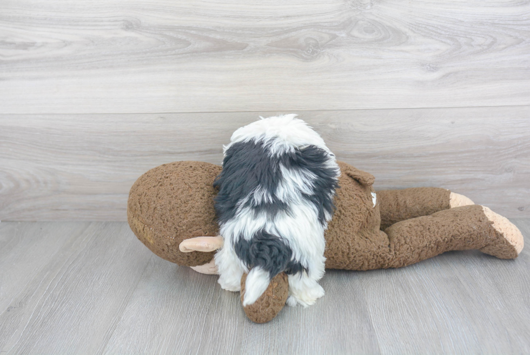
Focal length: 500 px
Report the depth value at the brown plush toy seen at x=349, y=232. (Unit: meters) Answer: 0.68 m
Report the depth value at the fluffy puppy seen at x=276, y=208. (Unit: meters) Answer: 0.61 m
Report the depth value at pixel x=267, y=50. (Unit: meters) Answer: 0.76 m
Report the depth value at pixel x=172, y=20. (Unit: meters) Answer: 0.76 m
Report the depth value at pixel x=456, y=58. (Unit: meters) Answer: 0.76 m
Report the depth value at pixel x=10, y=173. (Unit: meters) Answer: 0.87 m
